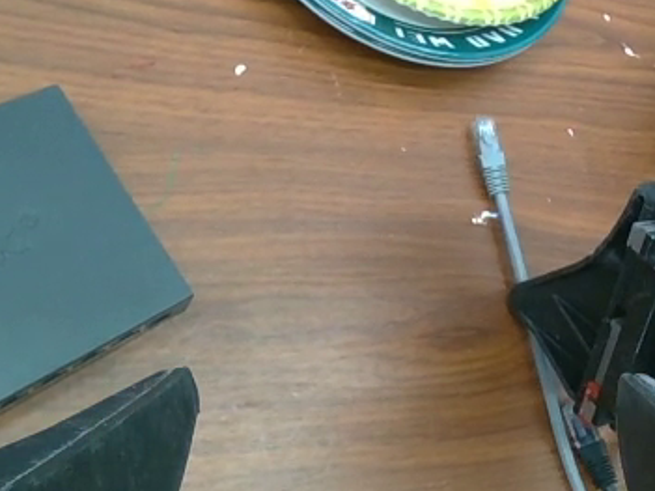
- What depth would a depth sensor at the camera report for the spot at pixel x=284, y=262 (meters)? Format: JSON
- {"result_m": 0.335}
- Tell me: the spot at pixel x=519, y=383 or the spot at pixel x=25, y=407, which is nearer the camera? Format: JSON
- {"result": "spot at pixel x=25, y=407"}
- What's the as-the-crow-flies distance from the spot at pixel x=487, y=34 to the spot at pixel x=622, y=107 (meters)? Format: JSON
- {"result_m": 0.110}
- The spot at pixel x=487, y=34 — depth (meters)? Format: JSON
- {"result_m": 0.384}
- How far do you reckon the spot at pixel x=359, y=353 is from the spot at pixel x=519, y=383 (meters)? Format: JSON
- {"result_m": 0.085}
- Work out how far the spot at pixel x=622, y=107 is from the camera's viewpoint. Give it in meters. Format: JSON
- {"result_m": 0.431}
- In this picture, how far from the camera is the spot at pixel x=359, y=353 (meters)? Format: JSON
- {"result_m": 0.330}
